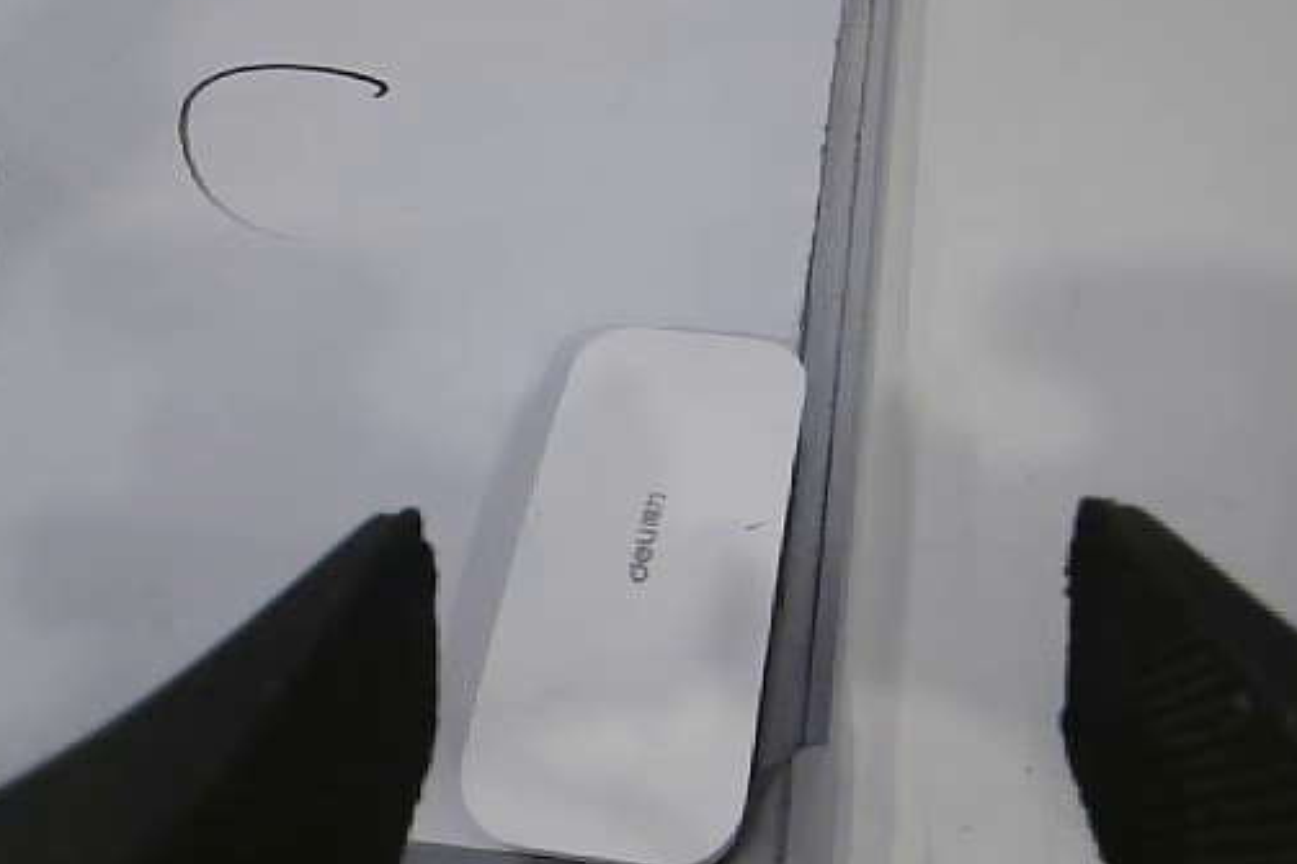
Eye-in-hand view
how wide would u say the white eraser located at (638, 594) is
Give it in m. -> Around 0.061 m, I'd say.
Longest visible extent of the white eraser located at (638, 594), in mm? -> About 133 mm.
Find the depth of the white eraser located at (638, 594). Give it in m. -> The white eraser located at (638, 594) sits about 0.286 m away.
